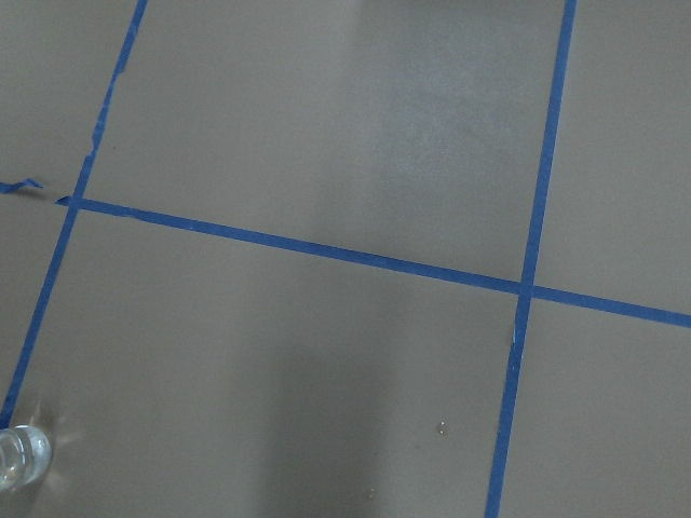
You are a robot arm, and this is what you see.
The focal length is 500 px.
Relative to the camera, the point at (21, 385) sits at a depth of 17 inches.
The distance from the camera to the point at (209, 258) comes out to 17 inches.
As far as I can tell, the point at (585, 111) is 17 inches from the camera.
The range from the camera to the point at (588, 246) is 16 inches.
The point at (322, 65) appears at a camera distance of 18 inches.
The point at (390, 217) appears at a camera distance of 17 inches.
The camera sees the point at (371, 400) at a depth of 16 inches.
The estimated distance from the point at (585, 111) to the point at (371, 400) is 12 inches.
